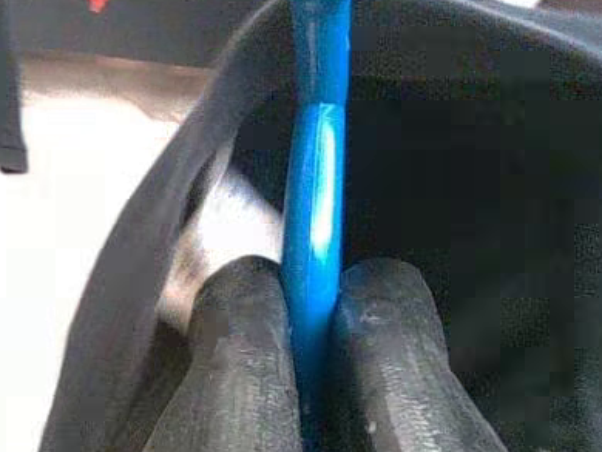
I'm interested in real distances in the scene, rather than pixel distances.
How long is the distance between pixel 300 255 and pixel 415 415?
3.4 centimetres

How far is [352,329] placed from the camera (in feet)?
0.254

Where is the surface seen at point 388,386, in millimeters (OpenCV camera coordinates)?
(9, 17, 64)

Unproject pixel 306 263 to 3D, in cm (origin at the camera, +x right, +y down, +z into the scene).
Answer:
(0.1, 0.5, 8.9)

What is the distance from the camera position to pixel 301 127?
0.098 m

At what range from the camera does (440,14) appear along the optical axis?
0.361 feet

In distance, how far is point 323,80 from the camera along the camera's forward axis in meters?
0.097

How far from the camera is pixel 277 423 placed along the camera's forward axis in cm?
6.0

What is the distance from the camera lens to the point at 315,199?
0.304 ft

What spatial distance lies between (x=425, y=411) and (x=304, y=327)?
0.028 m

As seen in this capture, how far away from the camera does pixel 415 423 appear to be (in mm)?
60

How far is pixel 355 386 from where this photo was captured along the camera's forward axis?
0.068 meters

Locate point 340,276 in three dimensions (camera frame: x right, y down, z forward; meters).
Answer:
(0.006, 0.008, 0.094)

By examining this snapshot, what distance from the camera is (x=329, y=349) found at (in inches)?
3.30
